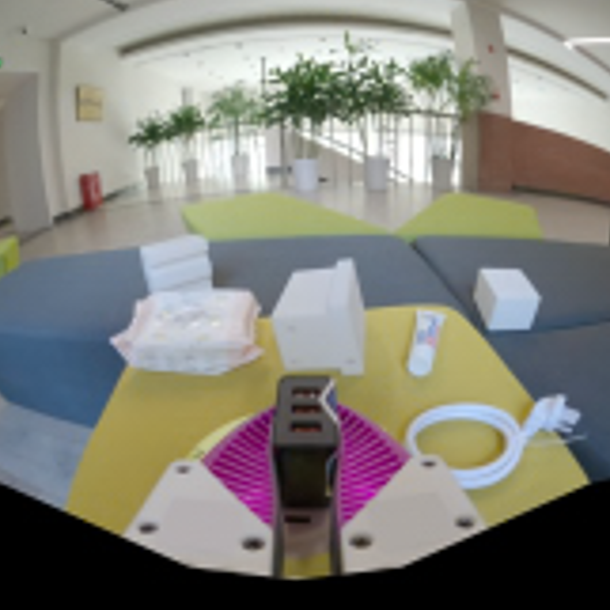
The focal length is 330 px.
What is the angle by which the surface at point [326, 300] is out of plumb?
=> around 74°
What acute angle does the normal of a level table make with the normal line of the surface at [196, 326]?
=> around 5°
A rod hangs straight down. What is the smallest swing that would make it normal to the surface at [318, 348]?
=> around 90°
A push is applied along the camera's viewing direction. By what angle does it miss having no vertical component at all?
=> around 29°
